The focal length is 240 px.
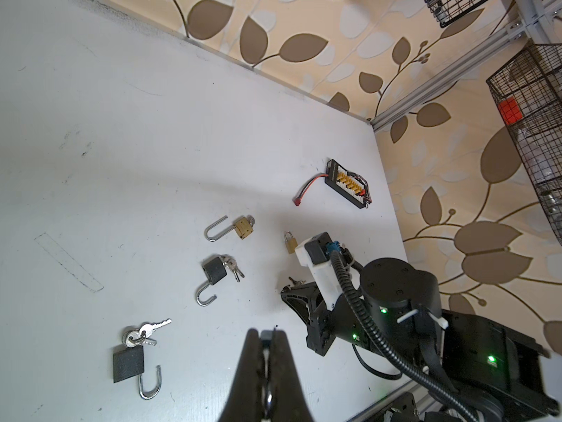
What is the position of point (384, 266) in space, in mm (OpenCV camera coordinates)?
(114, 58, 268)

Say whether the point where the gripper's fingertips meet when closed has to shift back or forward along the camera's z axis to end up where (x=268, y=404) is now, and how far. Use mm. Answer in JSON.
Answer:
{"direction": "back", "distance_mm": 26}

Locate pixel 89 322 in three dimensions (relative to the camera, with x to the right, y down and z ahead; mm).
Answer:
(-227, 123, 266)

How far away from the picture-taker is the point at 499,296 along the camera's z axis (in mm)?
618

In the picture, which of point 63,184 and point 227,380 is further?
point 227,380

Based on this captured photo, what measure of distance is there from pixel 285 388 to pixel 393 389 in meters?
0.617

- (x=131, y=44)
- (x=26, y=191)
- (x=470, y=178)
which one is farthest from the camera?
(x=470, y=178)

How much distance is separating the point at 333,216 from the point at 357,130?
1.116ft

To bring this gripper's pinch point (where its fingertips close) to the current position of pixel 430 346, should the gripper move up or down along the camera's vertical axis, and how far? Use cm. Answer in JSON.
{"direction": "down", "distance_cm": 7.1}

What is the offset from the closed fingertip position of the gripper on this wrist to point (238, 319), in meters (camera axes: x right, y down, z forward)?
(-0.063, 0.110, 0.278)

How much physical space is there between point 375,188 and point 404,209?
16.2cm

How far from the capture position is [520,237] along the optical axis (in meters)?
0.596

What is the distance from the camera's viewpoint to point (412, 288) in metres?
0.238

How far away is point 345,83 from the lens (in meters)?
0.702

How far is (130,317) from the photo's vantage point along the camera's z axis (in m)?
0.290

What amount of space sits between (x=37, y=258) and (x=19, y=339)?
0.257 ft

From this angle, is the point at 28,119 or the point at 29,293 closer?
the point at 29,293

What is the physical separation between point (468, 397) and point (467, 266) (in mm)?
562

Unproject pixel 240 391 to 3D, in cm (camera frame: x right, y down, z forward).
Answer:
(-1.1, 4.6, 6.4)

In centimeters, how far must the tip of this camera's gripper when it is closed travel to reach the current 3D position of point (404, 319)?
19.1

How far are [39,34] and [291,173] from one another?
0.459 metres

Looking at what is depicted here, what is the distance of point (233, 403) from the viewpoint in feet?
0.197

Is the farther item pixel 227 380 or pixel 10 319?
pixel 227 380

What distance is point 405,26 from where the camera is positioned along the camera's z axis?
1.870 ft

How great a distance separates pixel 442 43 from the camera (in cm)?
63.2

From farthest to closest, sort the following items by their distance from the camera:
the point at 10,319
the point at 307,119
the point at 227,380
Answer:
the point at 307,119 > the point at 227,380 > the point at 10,319

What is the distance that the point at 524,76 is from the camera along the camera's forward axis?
0.583 meters
